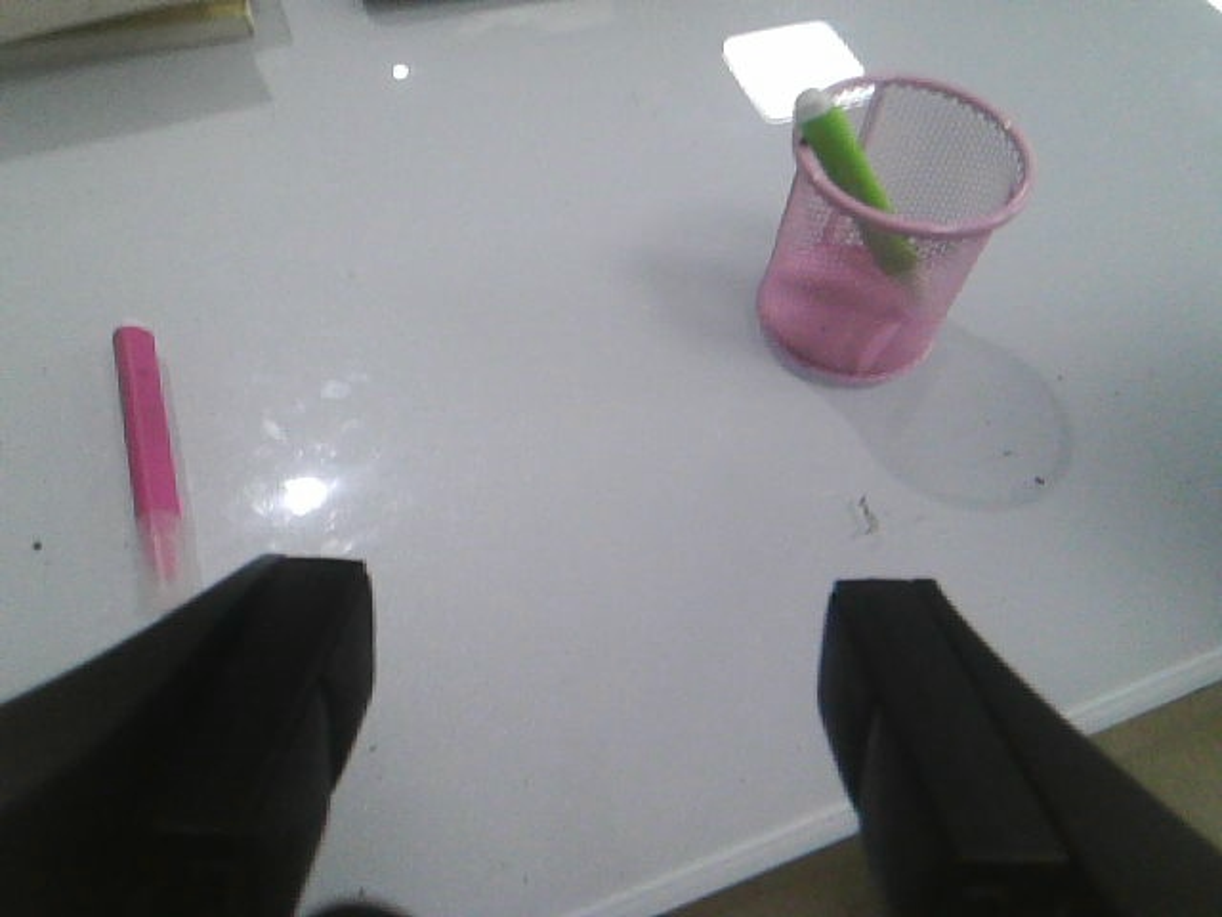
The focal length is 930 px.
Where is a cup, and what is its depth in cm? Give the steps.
Position in the image: (860, 316)
Edge pixels: (787, 354), (958, 90)
Apparent span = sqrt((958 - 787)**2 + (354 - 90)**2) = 315 px
Actual span ~ 12.3 cm
Distance = focal length * actual span / apparent span = 930 * 12.3 / 315 = 36.3 cm
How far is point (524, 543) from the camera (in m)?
0.355
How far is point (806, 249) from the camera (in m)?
0.365
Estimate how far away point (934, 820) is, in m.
0.075
